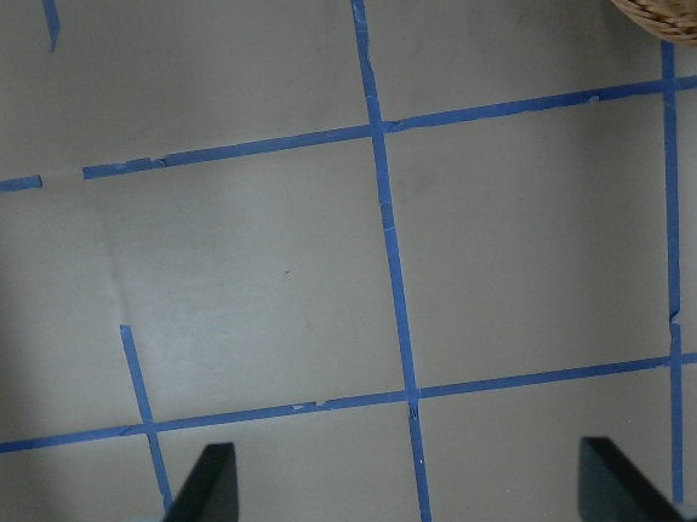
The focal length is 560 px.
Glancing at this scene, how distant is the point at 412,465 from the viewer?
52.8 cm

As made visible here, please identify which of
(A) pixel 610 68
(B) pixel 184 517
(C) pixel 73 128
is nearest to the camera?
(B) pixel 184 517

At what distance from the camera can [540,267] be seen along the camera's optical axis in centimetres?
47.8

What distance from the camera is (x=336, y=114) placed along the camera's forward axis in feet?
1.49

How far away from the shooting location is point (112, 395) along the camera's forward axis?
523mm

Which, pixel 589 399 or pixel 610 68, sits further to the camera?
pixel 589 399

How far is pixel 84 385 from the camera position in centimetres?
52.2

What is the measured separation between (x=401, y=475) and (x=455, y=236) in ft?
0.76

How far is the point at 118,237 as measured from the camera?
0.49 meters

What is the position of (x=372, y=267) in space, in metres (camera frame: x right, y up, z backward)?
(0.021, -0.005, -0.484)

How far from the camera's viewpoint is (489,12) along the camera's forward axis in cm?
43.2

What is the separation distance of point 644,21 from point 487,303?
243 mm

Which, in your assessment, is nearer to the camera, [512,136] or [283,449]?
[512,136]

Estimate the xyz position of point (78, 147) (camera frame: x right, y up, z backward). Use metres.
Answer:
(-0.223, 0.094, -0.469)

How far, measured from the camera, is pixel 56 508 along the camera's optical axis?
0.55 m

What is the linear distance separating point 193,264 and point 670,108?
0.41 m

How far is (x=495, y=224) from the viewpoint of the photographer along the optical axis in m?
0.47

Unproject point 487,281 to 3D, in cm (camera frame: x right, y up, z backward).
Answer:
(12.0, -1.8, -48.3)

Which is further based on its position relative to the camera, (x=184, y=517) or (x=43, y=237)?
(x=43, y=237)

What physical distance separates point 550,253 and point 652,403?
173mm

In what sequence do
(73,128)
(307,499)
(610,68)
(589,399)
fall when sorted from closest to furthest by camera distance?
(610,68), (73,128), (589,399), (307,499)

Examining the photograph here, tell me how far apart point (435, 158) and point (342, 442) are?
272 mm

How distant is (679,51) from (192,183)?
40.5cm
